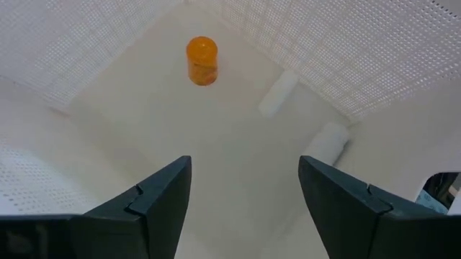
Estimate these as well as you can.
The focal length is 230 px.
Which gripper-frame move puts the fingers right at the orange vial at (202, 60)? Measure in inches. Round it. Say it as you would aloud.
two inches to the left / one inch up / eight inches forward
